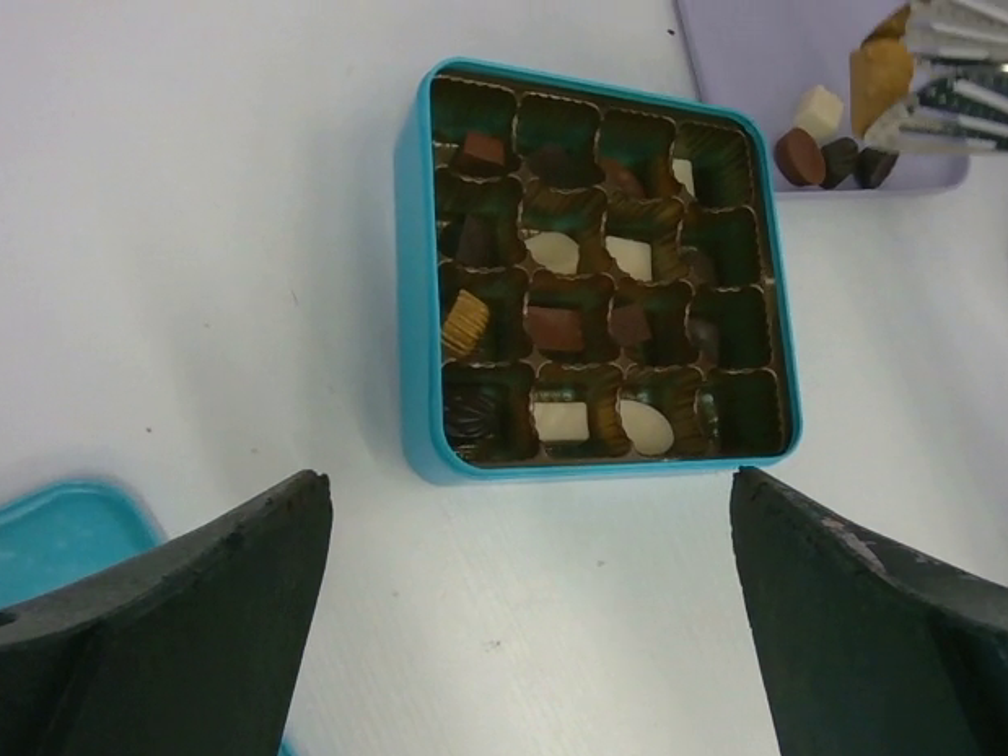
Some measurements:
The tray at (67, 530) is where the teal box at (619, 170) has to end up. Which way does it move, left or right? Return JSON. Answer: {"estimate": "left"}
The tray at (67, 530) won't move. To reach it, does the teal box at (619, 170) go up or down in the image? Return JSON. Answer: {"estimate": "down"}
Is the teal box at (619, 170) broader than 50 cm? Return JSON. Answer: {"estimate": false}
